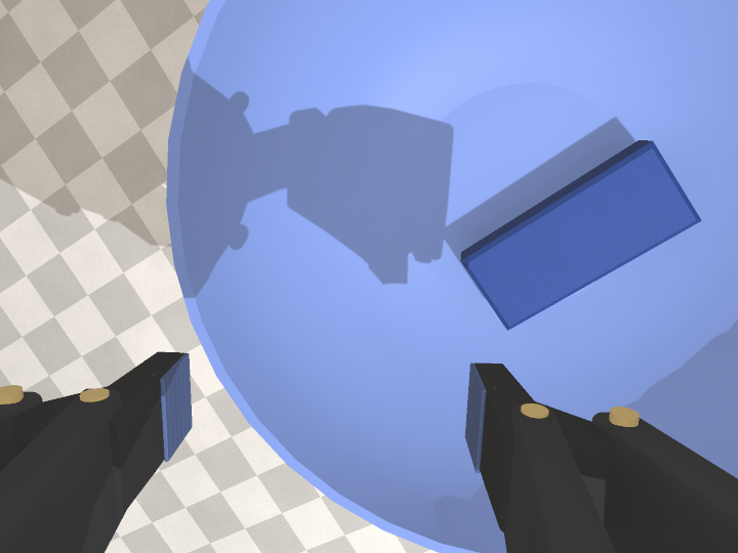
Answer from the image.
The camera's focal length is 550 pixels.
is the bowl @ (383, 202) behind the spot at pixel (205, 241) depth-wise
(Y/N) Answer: Y
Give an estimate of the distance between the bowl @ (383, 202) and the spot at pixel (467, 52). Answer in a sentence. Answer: A straight line from the bowl @ (383, 202) to the spot at pixel (467, 52) would be 0.051 m long.
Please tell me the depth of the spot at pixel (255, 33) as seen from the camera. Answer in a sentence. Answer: The depth of the spot at pixel (255, 33) is 0.133 m.
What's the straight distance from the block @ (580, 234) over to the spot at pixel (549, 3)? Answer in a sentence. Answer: The segment joining the block @ (580, 234) and the spot at pixel (549, 3) has a length of 0.063 m.
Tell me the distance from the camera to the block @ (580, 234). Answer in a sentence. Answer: The camera is separated from the block @ (580, 234) by 0.153 m.
